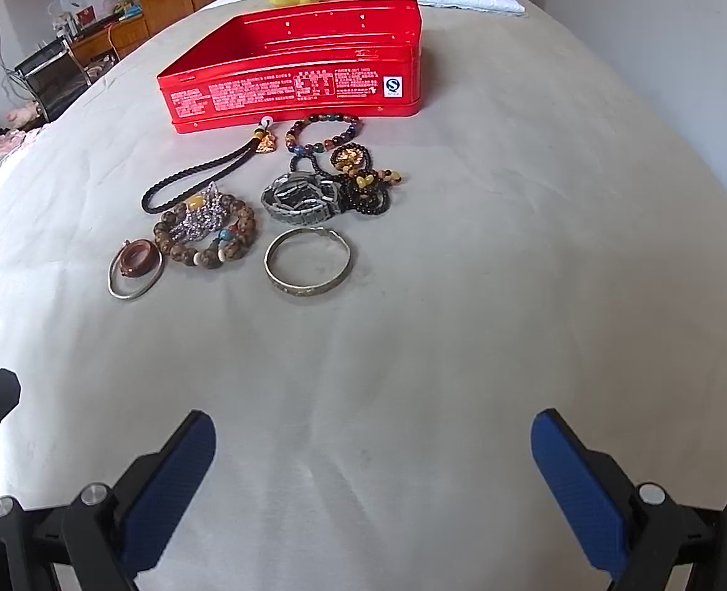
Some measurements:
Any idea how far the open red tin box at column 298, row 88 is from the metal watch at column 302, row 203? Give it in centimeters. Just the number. 14.1
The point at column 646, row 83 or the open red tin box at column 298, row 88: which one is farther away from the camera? point at column 646, row 83
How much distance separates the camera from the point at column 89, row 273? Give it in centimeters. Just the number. 23.2
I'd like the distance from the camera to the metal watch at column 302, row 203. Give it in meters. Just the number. 0.230
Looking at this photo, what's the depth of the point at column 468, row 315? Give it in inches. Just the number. 7.5
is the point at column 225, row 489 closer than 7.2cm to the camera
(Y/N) N.
